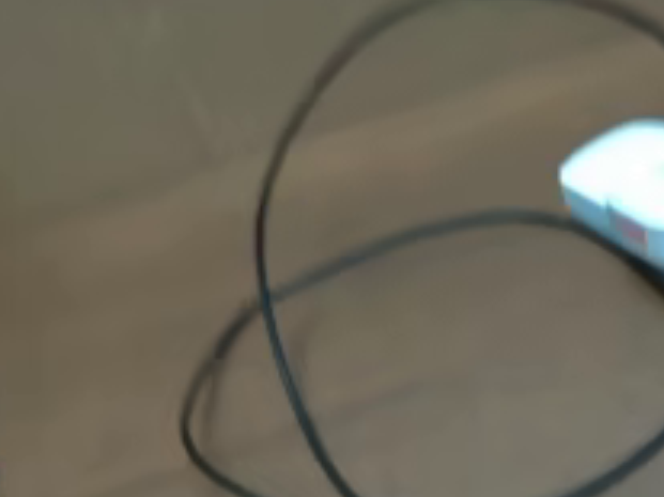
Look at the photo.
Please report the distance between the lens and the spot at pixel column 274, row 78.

69.6 cm or so.

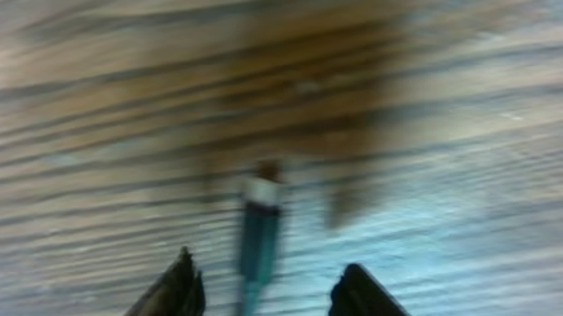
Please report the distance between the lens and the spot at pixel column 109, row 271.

12.5 cm or so.

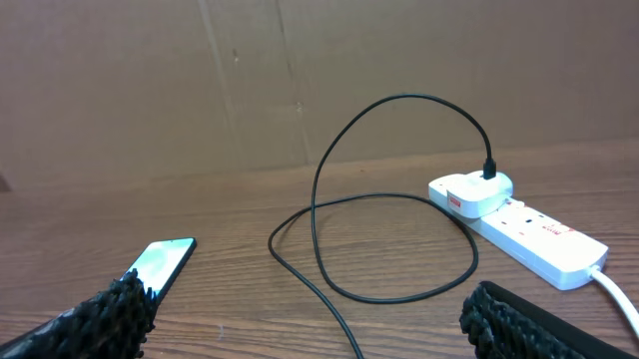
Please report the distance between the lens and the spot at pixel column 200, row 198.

60.3 cm or so.

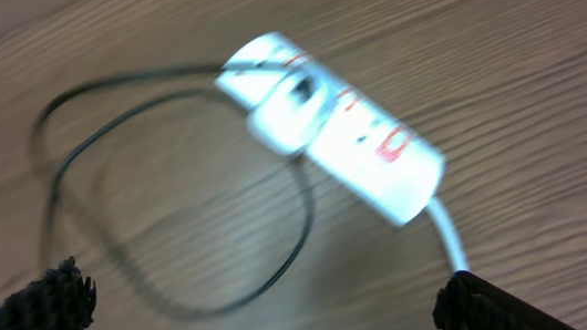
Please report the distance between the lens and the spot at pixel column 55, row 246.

32.7 cm or so.

